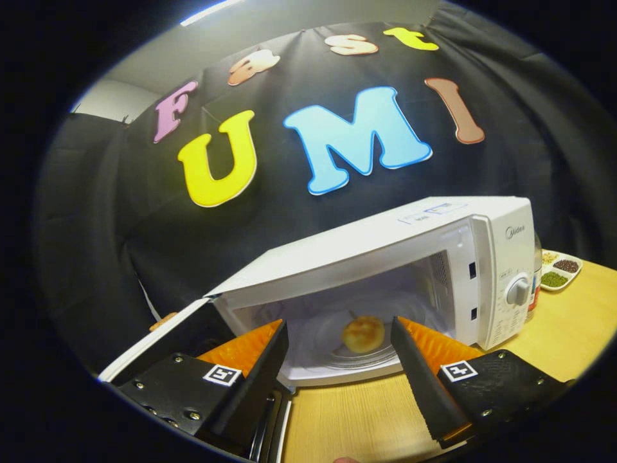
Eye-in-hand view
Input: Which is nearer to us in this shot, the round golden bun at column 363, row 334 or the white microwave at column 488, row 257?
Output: The white microwave.
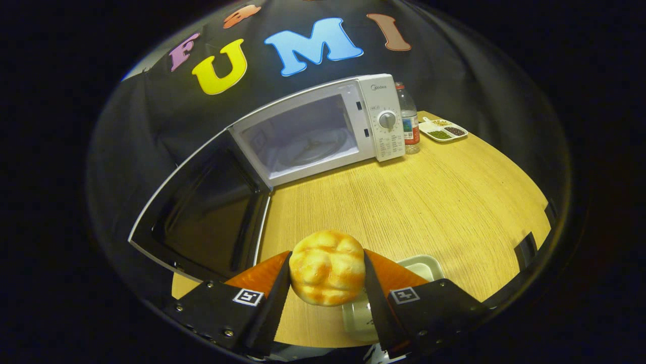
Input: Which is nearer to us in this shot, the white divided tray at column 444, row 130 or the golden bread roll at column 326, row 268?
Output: The golden bread roll.
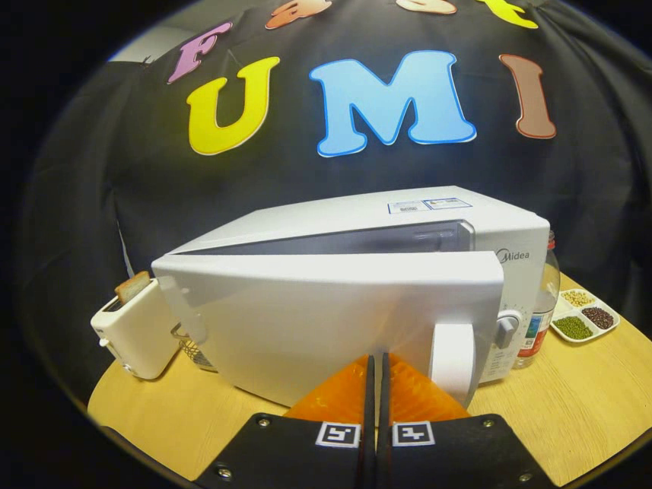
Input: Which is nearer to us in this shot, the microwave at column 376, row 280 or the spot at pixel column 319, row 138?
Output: The microwave at column 376, row 280.
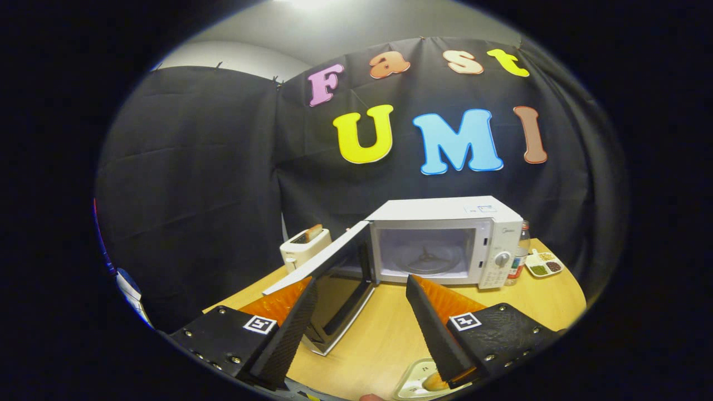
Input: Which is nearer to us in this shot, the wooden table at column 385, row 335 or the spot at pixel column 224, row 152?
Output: The wooden table at column 385, row 335.
